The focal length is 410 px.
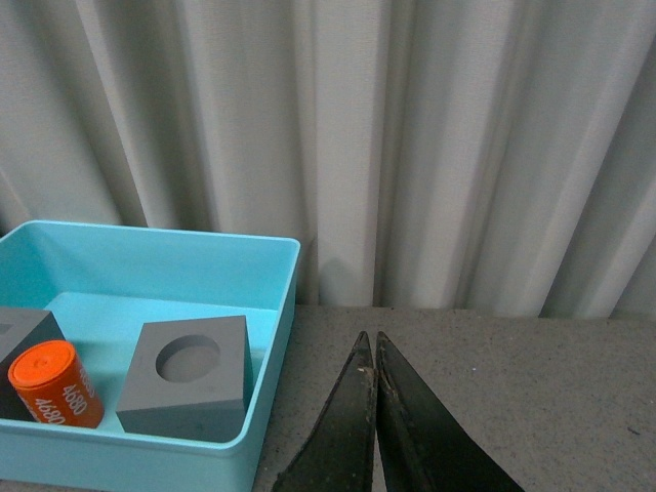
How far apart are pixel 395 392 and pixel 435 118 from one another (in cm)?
37.4

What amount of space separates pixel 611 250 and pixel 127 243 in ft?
1.81

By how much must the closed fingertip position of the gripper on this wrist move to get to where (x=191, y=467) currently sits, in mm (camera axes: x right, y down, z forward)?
(-99, 121, 168)

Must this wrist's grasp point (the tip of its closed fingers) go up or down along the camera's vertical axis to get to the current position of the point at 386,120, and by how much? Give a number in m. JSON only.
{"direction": "up", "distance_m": 0.152}

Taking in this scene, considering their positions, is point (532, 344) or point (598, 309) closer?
point (532, 344)

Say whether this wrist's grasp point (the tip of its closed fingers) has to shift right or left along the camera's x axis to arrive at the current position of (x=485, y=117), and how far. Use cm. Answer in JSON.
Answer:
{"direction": "right", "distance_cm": 13.8}

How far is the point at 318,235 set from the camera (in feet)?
1.55

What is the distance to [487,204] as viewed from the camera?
1.508 feet

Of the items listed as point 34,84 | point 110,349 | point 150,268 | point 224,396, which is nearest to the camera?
point 224,396

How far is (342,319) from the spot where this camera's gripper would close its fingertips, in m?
0.39

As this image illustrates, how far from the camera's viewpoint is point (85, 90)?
400 millimetres

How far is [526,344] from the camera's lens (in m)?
0.46

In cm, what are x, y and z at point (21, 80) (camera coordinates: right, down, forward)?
(-27.7, -15.4, 36.4)

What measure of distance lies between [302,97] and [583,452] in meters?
0.41

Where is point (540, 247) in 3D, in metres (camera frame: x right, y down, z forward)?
(0.237, -0.004, 0.453)

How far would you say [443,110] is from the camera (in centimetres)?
39.3

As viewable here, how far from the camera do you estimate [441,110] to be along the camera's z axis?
395 millimetres

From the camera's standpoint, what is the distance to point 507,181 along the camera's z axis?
44.9cm

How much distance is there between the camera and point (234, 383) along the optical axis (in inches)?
12.08

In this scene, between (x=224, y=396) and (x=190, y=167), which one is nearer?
(x=224, y=396)

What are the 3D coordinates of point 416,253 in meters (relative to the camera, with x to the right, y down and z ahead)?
(0.105, 0.003, 0.491)

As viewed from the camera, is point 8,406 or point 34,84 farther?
point 34,84

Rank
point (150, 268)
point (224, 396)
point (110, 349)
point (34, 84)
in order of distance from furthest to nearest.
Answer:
point (150, 268) > point (110, 349) > point (34, 84) > point (224, 396)

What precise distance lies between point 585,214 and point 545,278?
0.275 ft

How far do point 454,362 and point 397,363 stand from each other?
37.9 cm

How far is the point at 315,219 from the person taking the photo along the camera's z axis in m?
0.49

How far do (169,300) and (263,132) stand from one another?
0.782 feet
